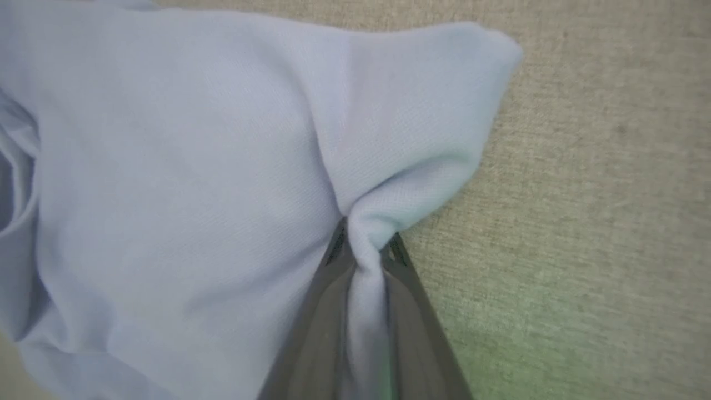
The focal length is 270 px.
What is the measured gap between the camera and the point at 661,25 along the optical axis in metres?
0.08

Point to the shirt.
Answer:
[194, 166]
